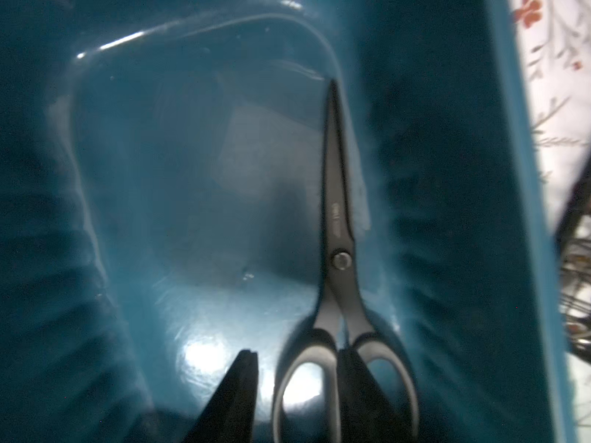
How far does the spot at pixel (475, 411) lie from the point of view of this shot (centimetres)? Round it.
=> 9
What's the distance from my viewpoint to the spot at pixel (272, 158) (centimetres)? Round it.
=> 11
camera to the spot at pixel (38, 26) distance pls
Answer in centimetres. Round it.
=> 9
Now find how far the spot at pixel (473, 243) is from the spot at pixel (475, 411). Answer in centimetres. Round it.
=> 6
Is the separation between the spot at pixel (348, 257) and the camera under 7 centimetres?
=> No.
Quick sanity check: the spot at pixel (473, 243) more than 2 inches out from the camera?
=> Yes.
